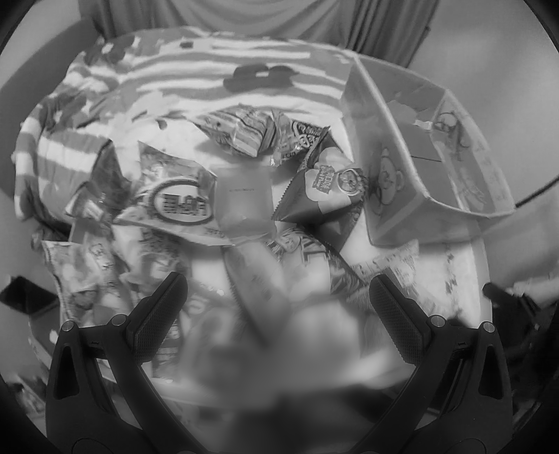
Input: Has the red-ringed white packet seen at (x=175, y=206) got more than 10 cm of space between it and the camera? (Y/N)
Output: Y
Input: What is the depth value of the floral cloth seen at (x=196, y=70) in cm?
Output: 65.1
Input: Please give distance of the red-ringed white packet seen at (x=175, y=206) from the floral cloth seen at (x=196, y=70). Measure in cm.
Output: 76.9
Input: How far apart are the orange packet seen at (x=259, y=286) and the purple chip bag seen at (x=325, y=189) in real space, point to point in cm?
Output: 10.9
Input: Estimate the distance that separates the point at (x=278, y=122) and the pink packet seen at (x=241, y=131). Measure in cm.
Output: 5.0
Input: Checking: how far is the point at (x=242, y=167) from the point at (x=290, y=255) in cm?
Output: 13.8
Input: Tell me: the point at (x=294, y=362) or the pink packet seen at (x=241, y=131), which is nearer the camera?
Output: point at (x=294, y=362)
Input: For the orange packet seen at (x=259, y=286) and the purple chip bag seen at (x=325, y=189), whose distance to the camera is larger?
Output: purple chip bag
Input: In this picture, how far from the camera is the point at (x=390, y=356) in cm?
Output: 19.8
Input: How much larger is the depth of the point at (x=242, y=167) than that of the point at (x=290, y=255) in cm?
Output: 8.7
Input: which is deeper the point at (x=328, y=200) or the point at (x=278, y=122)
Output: point at (x=278, y=122)
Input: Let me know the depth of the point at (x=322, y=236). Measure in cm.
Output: 22.3
